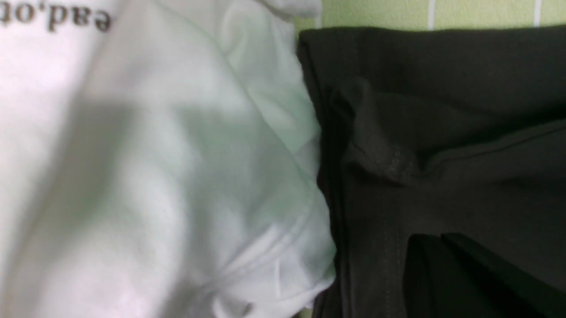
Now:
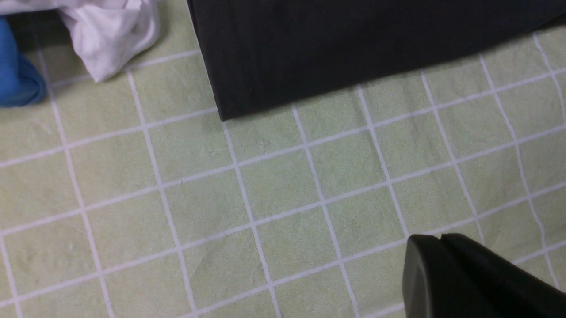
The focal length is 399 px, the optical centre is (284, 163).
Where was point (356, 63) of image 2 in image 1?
out of view
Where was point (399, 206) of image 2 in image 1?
out of view
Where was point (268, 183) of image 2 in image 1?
out of view
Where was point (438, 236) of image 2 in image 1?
on the gripper
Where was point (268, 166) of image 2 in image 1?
out of view
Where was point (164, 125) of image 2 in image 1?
out of view
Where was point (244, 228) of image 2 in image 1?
out of view
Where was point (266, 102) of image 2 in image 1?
out of view
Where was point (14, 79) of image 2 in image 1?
out of view
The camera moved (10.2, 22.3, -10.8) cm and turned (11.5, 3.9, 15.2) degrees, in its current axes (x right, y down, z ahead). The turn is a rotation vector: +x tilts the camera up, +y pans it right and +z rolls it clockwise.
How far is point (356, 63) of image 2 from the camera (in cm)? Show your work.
Match in image 1: out of view, so can't triangulate
Depth by eye ≈ 27.6 cm
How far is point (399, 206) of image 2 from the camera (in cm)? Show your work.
Match in image 1: out of view, so can't triangulate
Depth by eye ≈ 27.3 cm
